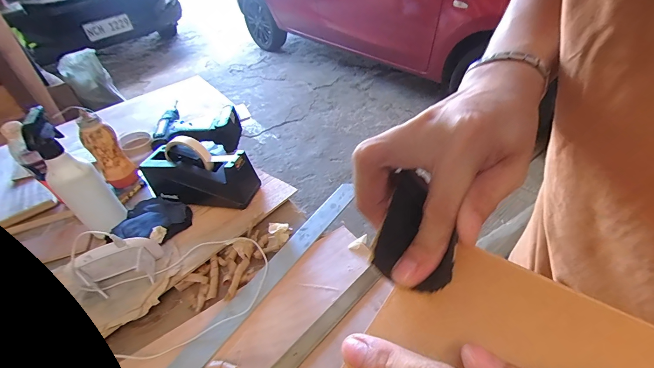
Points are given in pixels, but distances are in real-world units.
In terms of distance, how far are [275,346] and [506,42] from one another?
43.1cm

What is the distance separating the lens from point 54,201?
27.44 inches

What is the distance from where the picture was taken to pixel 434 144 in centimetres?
17.8

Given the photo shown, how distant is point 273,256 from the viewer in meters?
0.54

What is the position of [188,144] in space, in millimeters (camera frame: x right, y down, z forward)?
(-250, -71, 595)

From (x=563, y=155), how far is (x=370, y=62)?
264.5 cm

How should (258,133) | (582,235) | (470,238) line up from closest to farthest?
(470,238)
(582,235)
(258,133)

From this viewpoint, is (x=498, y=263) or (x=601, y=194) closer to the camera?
(x=498, y=263)

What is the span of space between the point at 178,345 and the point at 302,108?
2.13 metres

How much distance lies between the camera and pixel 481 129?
17.2 cm

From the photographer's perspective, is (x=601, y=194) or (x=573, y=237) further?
(x=573, y=237)

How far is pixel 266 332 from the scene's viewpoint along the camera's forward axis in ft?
1.46

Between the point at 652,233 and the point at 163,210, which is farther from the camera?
the point at 163,210

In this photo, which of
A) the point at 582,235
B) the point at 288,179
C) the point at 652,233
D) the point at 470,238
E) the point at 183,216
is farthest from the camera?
the point at 288,179

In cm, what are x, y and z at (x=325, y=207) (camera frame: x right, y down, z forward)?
(-0.3, 4.3, 60.4)

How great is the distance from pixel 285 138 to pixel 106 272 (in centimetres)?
170.5

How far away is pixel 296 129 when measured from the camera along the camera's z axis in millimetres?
2223

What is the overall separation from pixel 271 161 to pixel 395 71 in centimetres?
122.4

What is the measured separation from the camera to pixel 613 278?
24.7 cm

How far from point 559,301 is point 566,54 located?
0.544 feet

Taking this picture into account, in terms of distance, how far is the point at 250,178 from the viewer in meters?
0.61

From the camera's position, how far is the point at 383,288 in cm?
47.1

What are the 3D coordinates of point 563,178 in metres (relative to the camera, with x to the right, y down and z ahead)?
(0.186, -0.004, 0.258)
